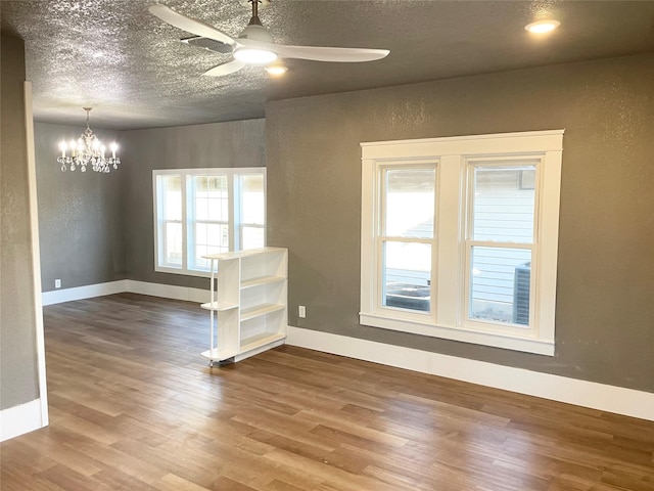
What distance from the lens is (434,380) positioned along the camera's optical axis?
14.4 ft

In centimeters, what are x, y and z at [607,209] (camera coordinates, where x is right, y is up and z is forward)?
(206, 27, 366)

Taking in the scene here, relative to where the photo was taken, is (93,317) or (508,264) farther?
(93,317)

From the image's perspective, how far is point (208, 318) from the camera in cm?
653

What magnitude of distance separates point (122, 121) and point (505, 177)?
17.5 feet

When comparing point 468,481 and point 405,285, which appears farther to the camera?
point 405,285

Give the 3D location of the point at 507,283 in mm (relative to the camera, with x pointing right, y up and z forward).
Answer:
(1514, -322, 4188)

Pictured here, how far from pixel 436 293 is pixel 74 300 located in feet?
18.9

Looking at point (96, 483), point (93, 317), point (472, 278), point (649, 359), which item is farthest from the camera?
point (93, 317)

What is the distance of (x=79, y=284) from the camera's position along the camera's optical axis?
25.3ft

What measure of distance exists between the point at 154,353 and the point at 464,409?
122 inches

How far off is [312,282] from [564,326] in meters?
2.42

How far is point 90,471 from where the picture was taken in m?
2.90

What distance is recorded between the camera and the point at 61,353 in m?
5.08

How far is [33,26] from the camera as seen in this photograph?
2.96 metres

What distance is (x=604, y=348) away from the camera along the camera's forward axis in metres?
3.73

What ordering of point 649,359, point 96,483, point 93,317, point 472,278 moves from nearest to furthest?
point 96,483, point 649,359, point 472,278, point 93,317

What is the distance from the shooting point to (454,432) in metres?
3.40

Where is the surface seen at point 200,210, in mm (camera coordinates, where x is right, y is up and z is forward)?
(-1928, 539, 7621)

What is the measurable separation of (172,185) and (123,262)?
1621mm

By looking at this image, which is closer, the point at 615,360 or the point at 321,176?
the point at 615,360

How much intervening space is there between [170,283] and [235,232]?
5.10 ft

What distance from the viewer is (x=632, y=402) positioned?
144 inches
